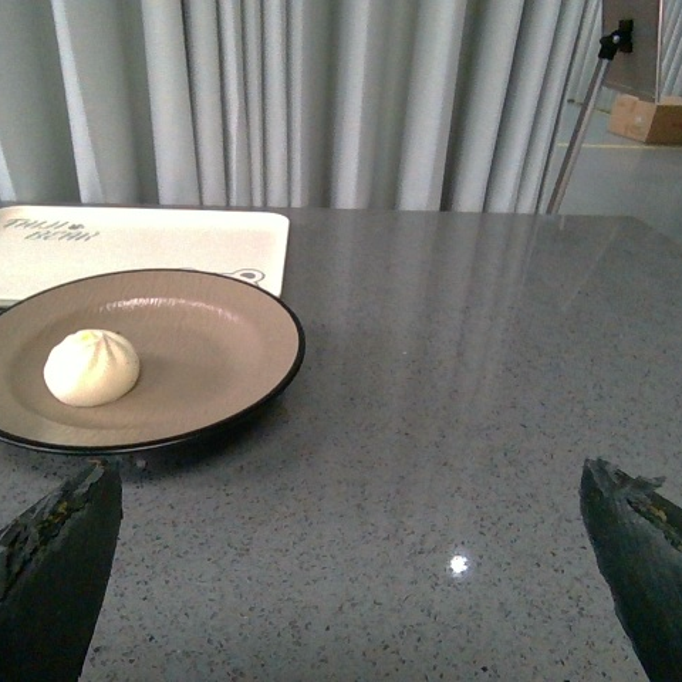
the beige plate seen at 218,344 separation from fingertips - 32.9 cm
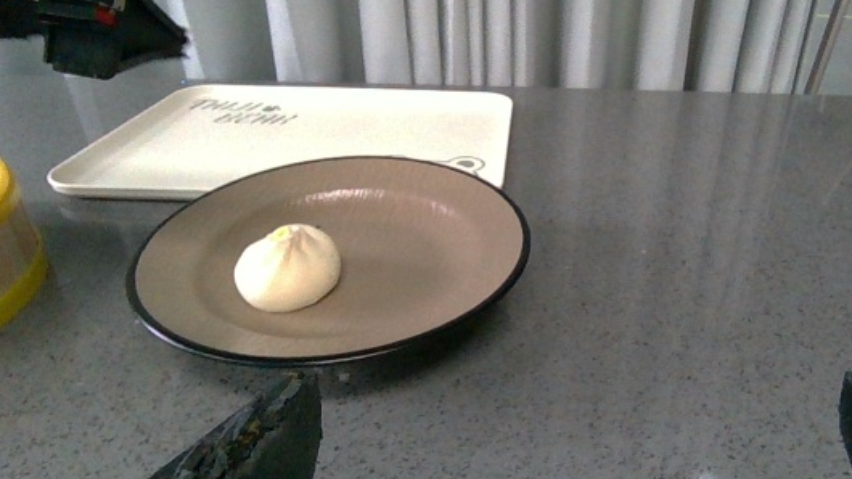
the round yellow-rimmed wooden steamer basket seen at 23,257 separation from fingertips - 43.3 cm
